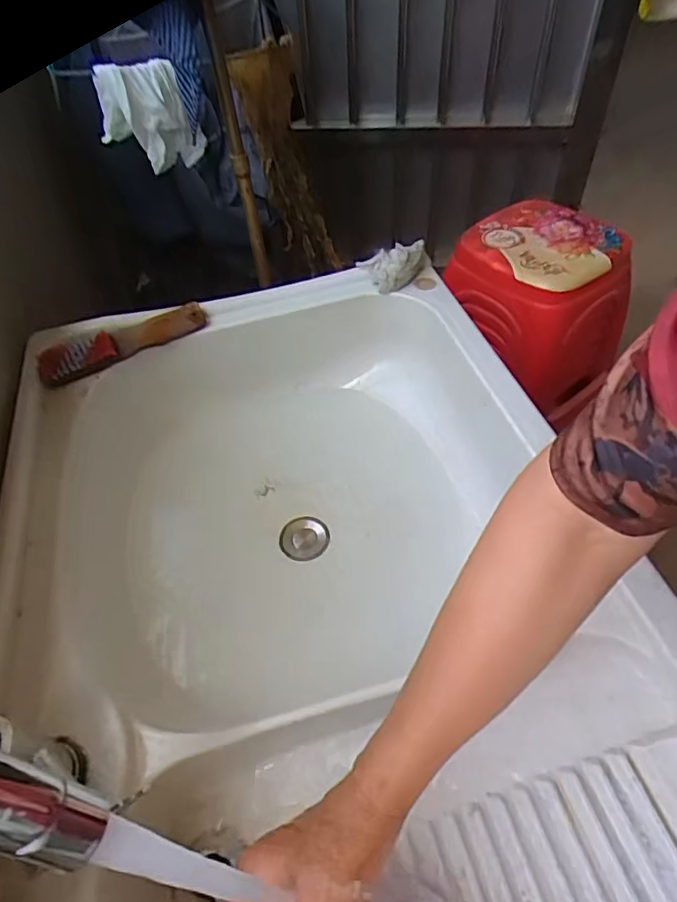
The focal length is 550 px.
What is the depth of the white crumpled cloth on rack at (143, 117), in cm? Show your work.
Endpoints: (156, 58), (156, 175)
Physical size ≈ 16.3 cm
Apparent size = 175 − 58 = 117 px
Depth = focal length × physical size ÷ apparent size = 550 × 16.3 ÷ 117 = 76.6 cm
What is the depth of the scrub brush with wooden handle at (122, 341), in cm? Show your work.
Endpoints: (38, 373), (202, 307)
Physical size ≈ 23.2 cm
Apparent size = √((202 − 38)² + (373 − 307)²) = 177 px
Depth = focal length × physical size ÷ apparent size = 550 × 23.2 ÷ 177 = 72.1 cm
